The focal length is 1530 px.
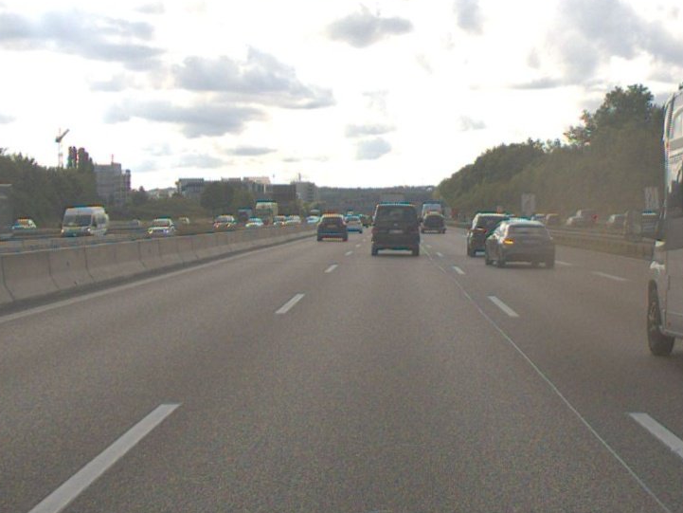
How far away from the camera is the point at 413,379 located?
47.4 feet

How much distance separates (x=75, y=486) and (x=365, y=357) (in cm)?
802

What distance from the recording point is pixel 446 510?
8.08 meters

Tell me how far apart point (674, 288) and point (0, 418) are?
8.10m

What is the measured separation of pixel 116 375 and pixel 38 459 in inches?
196

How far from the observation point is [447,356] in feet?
55.3

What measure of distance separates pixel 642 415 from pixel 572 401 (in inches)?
36.1

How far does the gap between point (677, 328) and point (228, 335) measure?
6.06 m

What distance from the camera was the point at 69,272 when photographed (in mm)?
30994

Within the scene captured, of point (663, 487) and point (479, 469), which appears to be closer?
point (663, 487)

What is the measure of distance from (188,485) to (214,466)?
0.77m

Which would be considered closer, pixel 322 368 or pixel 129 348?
pixel 322 368

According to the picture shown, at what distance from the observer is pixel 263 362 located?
1592 centimetres

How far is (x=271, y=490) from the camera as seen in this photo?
337 inches

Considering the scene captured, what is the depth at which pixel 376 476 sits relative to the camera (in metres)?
9.07

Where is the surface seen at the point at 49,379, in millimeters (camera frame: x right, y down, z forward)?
(-2718, 1091, 14502)

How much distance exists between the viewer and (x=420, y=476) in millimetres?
9044

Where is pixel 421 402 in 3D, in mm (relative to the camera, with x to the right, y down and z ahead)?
(662, 1145, 12614)

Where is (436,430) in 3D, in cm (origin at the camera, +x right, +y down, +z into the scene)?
(69, 119, 1104)

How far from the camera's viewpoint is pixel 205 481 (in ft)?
29.2

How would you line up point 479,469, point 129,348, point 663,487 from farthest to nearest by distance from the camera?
point 129,348 > point 479,469 > point 663,487

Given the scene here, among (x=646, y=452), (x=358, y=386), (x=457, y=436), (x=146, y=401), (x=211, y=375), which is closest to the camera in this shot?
(x=646, y=452)

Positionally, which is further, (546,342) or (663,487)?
(546,342)
